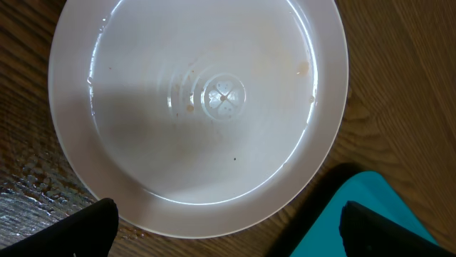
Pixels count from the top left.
how far is the plate at (198, 84) in front of gripper along the direction its pointing
[m] Just the number.
0.085

Does reaching the plate at (198, 84) mean moving the hand left or right?
left

Looking at the wrist feed, should the fingers be moved up or down to point at the plate at (198, 84)?
up

